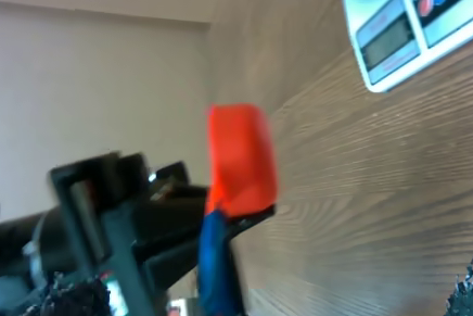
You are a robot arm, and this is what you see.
Input: relative position of the red-orange round plastic scoop @ (243, 166) wrt fingertips in gripper coords
Answer in cm.
Output: left: 1.8 centimetres, up: 0.1 centimetres and forward: 8.5 centimetres
Input: does the white scale @ (414, 15) fall within 11 centimetres of gripper tips
Output: no
